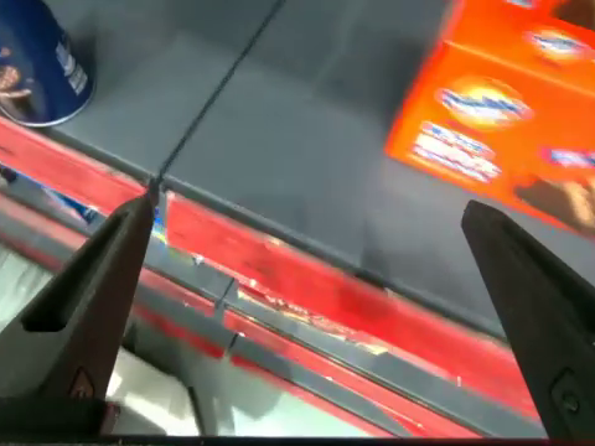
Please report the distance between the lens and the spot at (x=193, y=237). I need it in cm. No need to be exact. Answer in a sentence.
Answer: In this image, the depth of the spot at (x=193, y=237) is roughly 28 centimeters.
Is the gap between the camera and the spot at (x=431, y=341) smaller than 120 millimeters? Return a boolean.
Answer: false
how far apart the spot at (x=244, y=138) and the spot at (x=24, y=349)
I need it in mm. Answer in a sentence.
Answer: In the real scene, the spot at (x=244, y=138) and the spot at (x=24, y=349) are separated by 230 millimeters, point to point.
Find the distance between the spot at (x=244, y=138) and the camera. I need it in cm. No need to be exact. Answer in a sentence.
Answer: Seen from the camera, the spot at (x=244, y=138) lies at a depth of 28 centimeters.
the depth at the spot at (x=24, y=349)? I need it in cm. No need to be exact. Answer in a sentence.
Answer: The distance between the lens and the spot at (x=24, y=349) is 7 centimeters.
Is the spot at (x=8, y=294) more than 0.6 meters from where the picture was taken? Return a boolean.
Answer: true
